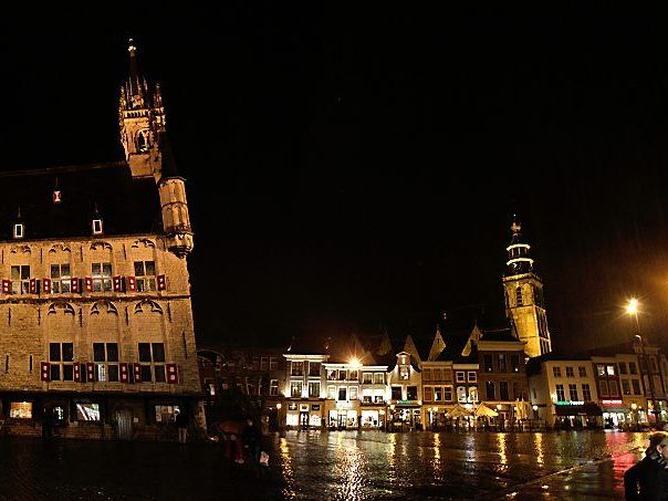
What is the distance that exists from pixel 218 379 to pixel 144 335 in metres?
27.1

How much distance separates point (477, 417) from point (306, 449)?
43.6 metres

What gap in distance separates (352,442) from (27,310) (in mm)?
21794

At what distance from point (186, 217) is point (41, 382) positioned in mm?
13286

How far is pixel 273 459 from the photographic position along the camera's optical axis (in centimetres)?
2257

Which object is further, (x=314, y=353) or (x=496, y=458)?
(x=314, y=353)

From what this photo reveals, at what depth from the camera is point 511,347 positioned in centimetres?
7225

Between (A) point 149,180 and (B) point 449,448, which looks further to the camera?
(A) point 149,180

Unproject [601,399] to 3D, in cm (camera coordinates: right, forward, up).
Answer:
(3243, 7172, -1814)

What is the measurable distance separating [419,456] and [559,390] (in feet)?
175

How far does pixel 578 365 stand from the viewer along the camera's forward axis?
240ft

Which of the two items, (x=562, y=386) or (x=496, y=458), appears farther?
(x=562, y=386)

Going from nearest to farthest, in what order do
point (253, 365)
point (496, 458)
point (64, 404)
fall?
point (496, 458), point (64, 404), point (253, 365)

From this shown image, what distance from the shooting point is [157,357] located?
36405mm

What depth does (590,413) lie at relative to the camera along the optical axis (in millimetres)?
69526

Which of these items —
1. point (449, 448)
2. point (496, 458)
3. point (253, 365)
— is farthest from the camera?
point (253, 365)

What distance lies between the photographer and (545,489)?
1389 cm

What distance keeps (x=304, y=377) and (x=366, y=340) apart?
600 inches

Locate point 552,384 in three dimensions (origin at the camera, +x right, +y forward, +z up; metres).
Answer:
(26.61, 71.95, -16.31)

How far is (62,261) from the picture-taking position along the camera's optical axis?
3757 cm

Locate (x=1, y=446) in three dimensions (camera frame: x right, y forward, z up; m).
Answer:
(-14.68, 26.00, -8.65)

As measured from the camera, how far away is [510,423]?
215ft

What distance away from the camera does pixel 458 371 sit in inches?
2777
